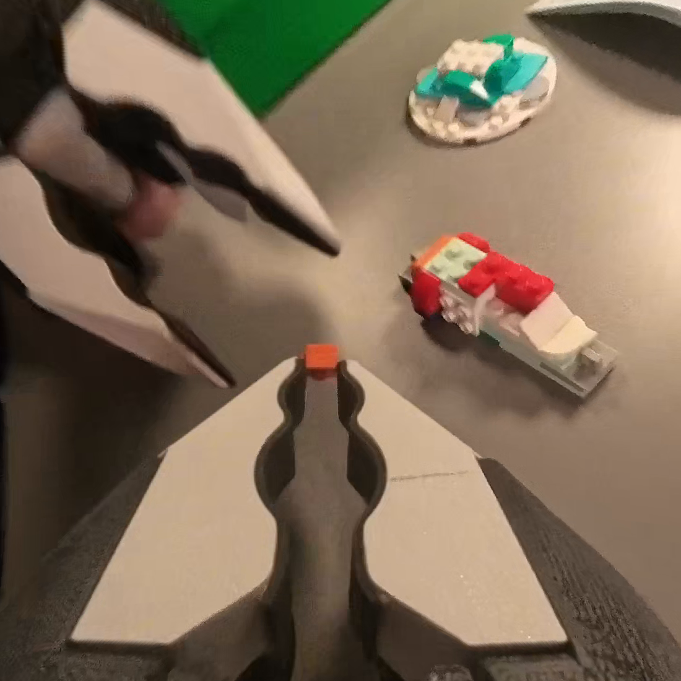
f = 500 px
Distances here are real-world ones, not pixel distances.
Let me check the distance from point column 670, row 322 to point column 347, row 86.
about 20.6 centimetres
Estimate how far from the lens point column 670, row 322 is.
about 16.3 centimetres
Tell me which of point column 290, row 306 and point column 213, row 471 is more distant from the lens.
point column 290, row 306
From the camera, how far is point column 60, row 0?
about 15.8 centimetres
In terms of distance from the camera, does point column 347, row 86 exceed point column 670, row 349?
yep
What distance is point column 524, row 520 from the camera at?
about 8.0 centimetres
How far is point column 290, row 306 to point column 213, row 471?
about 13.1 centimetres
